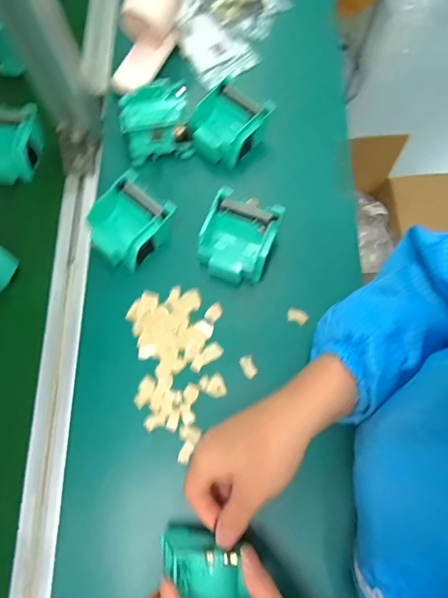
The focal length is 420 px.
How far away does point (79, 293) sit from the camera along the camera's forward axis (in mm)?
454

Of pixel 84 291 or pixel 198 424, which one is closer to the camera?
pixel 198 424

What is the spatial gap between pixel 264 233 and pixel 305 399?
187mm

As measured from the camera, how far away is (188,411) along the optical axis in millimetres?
409

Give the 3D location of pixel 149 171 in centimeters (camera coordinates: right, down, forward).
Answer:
(-8.6, -14.7, 48.2)

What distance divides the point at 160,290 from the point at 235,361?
0.359 feet

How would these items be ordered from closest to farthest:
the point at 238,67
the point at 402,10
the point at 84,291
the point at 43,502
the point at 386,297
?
the point at 386,297
the point at 43,502
the point at 84,291
the point at 238,67
the point at 402,10

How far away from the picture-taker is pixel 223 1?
55.5 cm

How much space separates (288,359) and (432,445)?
0.685 ft

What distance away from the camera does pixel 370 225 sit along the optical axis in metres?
1.113

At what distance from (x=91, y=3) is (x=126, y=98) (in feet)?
0.665

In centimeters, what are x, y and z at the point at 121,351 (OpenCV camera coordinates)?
(-10.7, 5.5, 43.5)

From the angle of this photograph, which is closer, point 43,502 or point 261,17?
point 43,502

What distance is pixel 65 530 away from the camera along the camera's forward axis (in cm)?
38.7

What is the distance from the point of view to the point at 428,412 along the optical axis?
9.40 inches

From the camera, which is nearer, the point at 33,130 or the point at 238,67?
the point at 33,130

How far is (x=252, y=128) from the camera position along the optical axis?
0.473 metres

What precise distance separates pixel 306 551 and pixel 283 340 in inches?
7.61

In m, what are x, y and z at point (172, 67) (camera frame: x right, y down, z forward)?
(-0.066, -0.296, 0.536)

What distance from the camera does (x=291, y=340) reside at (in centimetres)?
43.6

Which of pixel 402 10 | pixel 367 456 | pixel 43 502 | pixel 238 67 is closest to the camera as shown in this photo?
pixel 367 456

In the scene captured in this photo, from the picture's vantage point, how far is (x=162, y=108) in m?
0.476

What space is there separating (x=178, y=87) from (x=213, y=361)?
314 mm
